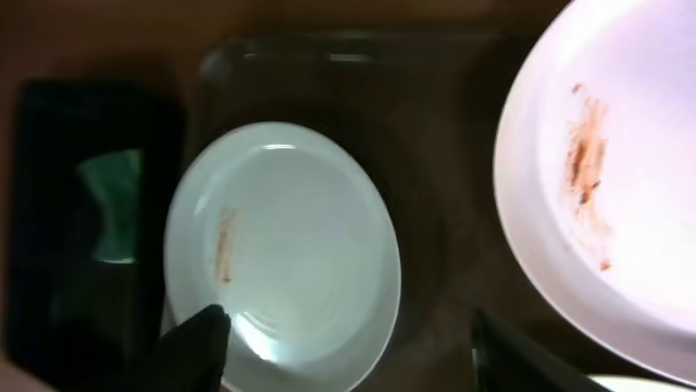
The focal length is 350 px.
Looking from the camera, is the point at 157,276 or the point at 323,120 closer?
the point at 323,120

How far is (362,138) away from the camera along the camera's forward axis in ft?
0.754

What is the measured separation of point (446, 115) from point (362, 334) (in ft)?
0.474

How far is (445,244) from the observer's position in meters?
0.208

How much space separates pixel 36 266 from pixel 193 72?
24.6cm

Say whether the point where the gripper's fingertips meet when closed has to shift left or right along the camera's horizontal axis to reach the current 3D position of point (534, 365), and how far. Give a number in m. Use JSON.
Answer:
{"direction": "right", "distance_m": 0.034}

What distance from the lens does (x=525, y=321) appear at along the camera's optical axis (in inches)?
7.46

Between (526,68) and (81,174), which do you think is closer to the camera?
(526,68)

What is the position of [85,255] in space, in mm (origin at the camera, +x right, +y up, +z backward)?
(-229, -54, -309)

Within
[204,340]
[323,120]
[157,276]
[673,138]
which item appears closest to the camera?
[204,340]

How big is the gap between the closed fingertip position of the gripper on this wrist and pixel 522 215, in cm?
12.0

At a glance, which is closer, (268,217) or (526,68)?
(526,68)

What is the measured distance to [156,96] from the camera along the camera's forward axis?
276 millimetres

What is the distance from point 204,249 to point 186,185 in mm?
54

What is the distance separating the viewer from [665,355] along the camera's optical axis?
153mm

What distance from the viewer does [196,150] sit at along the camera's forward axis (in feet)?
0.951

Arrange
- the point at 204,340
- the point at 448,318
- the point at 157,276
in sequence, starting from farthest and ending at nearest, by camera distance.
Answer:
the point at 157,276, the point at 448,318, the point at 204,340

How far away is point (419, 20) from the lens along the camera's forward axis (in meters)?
0.215

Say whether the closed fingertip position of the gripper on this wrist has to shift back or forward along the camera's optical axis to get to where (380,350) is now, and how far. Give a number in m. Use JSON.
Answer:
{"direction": "forward", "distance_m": 0.109}

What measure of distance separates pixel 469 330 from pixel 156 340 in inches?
9.71

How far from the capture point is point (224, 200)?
27.2cm

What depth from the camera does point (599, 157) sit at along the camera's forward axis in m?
0.167

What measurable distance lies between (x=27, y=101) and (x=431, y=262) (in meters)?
0.394

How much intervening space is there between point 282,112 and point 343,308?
0.143 metres

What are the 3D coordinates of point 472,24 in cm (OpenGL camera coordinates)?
(7.4, 9.8, -20.2)

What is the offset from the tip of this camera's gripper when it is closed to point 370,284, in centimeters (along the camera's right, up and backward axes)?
(1.6, -2.2, -12.7)

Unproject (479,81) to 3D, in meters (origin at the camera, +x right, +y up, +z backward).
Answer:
(0.076, 0.065, -0.200)
